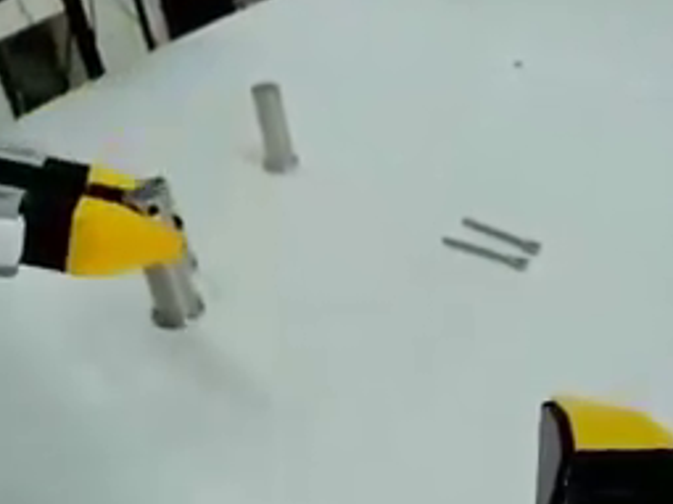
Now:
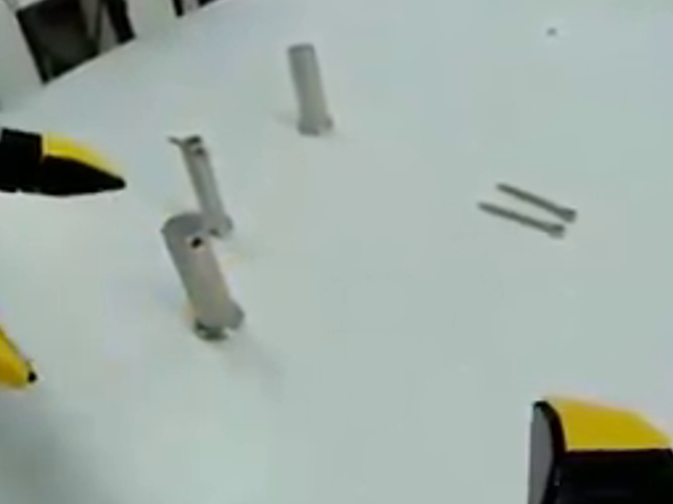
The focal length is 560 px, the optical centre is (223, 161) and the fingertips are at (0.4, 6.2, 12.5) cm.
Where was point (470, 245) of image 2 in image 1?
[435, 279]
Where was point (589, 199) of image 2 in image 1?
[554, 227]
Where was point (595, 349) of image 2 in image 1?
[561, 378]
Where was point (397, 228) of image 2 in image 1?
[362, 264]
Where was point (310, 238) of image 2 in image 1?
[276, 276]
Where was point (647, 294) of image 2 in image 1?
[614, 321]
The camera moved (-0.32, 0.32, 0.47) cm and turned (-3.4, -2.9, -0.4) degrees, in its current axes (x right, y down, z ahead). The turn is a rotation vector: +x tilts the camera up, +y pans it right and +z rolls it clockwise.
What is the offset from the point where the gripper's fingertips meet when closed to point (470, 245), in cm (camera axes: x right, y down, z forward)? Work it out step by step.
In image 1: (435, 279)
Lens distortion: too large to triangulate
Depth by eye ≈ 27.0 cm
Right of the camera ≈ 12.9 cm
Down from the camera ≈ 4.4 cm
From the fingertips = (right, down, depth) - fingertips = (12.9, 4.4, 27.0) - (0.4, 6.2, 12.5) = (12.5, -1.8, 14.5) cm
Is that point where the fingertips would close? no
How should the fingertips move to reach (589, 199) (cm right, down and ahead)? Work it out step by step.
In image 1: (554, 227)
Lens distortion: too large to triangulate
Depth by eye ≈ 26.9 cm
Right of the camera ≈ 20.8 cm
Down from the camera ≈ 2.1 cm
From the fingertips = (right, down, depth) - fingertips = (20.8, 2.1, 26.9) - (0.4, 6.2, 12.5) = (20.4, -4.1, 14.4) cm
Is that point where the fingertips would close? no
